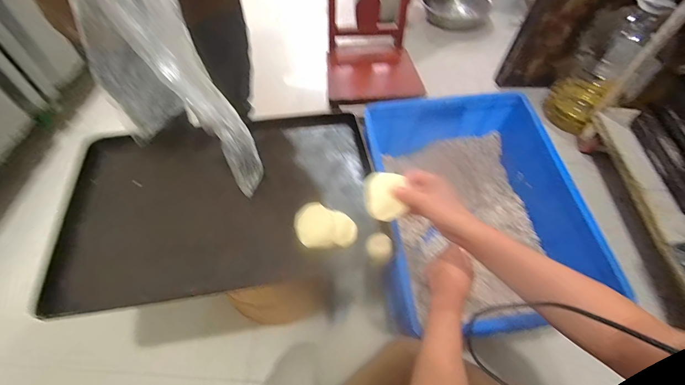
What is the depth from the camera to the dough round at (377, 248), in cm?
62.3
